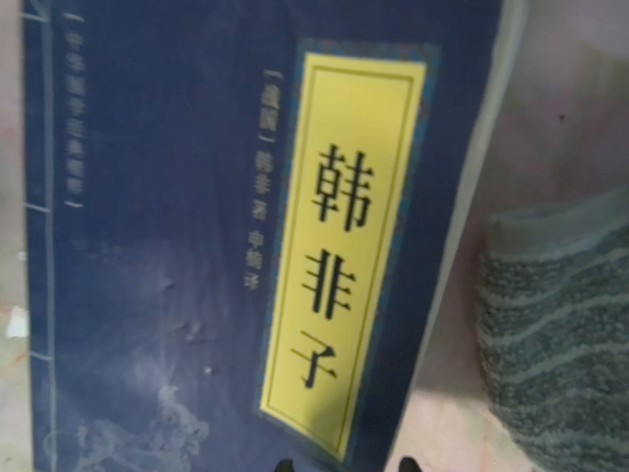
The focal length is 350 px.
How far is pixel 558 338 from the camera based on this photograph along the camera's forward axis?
93mm

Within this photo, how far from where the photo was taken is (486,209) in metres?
0.099

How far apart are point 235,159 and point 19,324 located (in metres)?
0.108

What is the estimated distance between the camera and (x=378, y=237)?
0.312ft

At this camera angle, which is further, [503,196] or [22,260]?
[22,260]

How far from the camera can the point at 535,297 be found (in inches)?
3.61

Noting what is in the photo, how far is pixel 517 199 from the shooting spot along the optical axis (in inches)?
3.86

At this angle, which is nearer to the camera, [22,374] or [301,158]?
[301,158]

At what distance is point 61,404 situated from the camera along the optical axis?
0.136 m

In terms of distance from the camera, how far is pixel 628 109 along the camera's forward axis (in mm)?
90

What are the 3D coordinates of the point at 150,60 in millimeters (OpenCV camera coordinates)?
(-44, -44, 102)

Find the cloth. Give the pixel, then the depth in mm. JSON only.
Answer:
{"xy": [617, 355], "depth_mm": 88}

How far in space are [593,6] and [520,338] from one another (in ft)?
0.268

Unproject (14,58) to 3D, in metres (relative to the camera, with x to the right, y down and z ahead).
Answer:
(-0.091, -0.050, 0.117)

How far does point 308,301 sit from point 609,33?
10.2cm

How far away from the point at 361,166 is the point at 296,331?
50mm

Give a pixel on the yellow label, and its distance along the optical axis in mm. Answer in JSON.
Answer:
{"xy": [348, 248], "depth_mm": 97}

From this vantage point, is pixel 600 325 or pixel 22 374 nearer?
pixel 600 325

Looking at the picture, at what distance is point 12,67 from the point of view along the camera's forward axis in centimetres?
11.7
